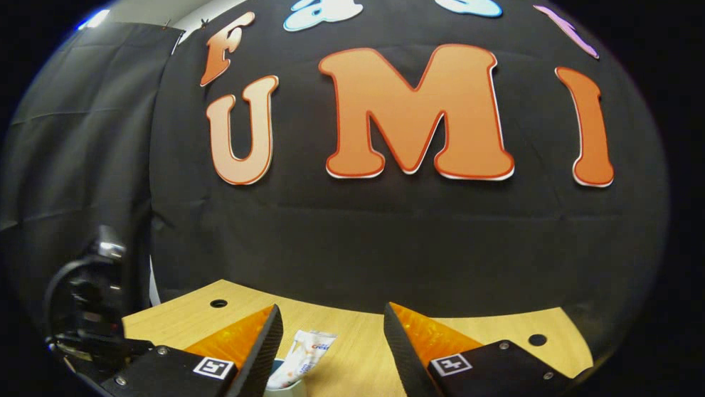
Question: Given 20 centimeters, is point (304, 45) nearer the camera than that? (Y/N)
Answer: N.

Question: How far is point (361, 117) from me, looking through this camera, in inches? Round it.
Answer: 16 inches.

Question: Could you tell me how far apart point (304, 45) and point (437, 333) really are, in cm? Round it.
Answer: 64 centimeters.

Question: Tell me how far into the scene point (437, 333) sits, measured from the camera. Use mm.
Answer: 96 millimeters.

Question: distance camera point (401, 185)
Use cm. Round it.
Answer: 42 centimeters.

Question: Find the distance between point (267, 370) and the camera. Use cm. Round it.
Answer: 8 centimeters.

